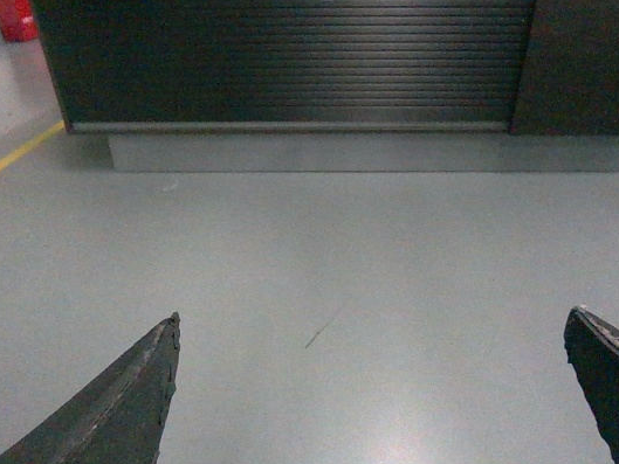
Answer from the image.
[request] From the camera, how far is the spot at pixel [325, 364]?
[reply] Its depth is about 0.843m.
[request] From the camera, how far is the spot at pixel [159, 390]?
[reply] Its depth is about 0.090m.
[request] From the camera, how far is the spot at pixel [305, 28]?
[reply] Its depth is about 1.226m.
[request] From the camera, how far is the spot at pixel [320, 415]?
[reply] Its depth is about 0.758m.
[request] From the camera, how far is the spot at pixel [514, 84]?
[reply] Its depth is about 1.279m.
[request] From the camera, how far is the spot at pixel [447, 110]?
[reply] Its depth is about 1.320m.
